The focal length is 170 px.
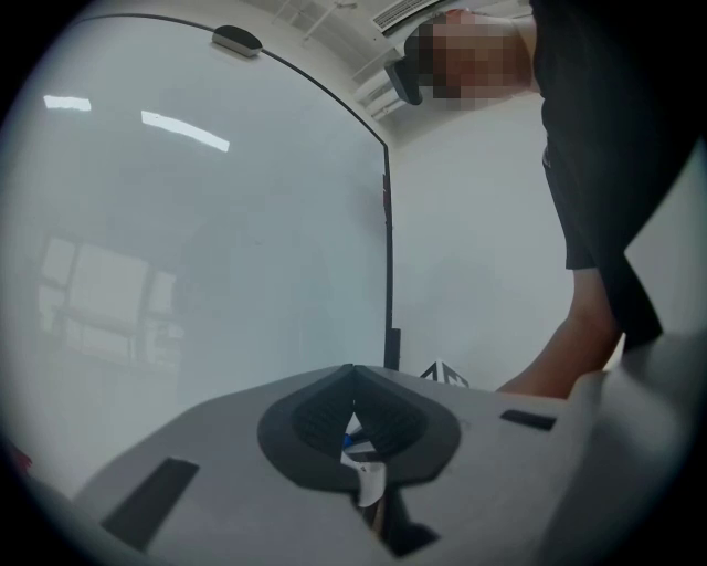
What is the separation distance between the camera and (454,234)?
2.676ft

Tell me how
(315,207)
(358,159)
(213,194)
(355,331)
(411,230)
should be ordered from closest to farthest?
(213,194)
(315,207)
(355,331)
(358,159)
(411,230)

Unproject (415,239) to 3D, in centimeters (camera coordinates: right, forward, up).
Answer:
(38.6, 97.9, 26.9)

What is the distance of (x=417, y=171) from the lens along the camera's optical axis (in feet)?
3.50

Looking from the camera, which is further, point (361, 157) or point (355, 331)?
point (361, 157)

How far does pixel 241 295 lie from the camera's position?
0.534ft

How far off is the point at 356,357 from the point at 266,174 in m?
0.32

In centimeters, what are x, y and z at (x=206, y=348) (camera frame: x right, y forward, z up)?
(-14.8, 12.8, -6.6)

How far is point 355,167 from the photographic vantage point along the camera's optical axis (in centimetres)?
33.8

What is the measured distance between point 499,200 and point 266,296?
1.09m

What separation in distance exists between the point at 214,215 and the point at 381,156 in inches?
19.38

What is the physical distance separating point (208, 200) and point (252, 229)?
0.06m

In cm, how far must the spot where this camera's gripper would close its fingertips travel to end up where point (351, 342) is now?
16.9

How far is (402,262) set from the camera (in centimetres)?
101.2

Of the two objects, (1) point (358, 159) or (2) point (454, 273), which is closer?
(1) point (358, 159)

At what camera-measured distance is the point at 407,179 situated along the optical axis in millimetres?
1116

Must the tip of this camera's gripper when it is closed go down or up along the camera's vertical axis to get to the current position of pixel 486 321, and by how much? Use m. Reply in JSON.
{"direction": "down", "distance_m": 0.123}

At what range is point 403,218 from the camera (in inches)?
42.10

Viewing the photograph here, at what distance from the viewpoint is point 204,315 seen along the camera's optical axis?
133 millimetres

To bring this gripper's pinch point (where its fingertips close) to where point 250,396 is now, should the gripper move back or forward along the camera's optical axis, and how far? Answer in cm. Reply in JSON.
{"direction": "back", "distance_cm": 5.3}

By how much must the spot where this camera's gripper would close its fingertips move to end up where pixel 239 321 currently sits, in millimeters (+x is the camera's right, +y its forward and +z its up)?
(-132, 48, 12)

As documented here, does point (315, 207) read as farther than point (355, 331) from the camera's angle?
No

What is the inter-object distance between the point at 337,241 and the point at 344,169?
0.560 feet

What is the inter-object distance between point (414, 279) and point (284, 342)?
2.855ft

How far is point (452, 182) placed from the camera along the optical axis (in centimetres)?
86.4

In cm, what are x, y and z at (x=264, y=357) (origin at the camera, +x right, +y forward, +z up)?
(-10.3, 17.0, -8.7)

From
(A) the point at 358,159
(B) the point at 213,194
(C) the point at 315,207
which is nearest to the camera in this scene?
(B) the point at 213,194
